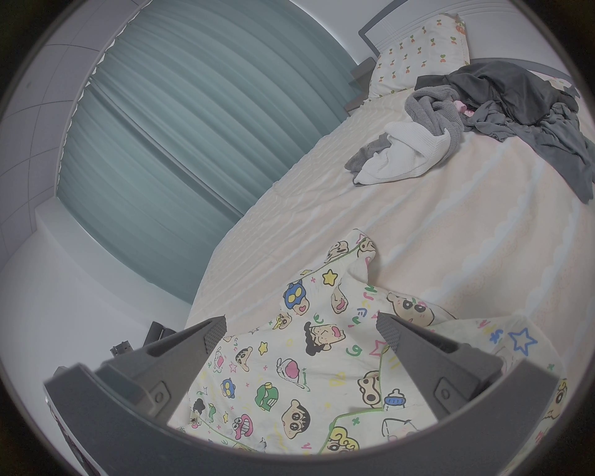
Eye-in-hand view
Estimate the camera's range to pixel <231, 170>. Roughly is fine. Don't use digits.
One thousand two hundred fourteen millimetres.
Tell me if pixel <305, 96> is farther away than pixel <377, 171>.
Yes.
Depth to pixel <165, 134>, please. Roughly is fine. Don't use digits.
Nine hundred thirty-eight millimetres.
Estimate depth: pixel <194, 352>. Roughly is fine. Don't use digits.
Fifty-seven millimetres.
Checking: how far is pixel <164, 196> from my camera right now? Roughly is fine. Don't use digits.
One thousand two hundred five millimetres.
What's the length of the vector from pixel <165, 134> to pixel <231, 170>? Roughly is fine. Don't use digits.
Six hundred eighty-seven millimetres.
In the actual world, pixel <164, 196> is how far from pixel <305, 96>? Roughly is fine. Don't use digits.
One thousand five hundred three millimetres.
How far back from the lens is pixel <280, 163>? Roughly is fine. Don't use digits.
One thousand two hundred forty-seven millimetres.
